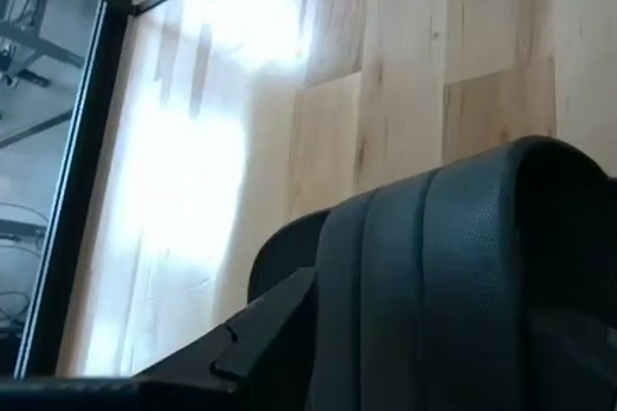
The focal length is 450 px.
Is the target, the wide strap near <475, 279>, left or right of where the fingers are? Right.
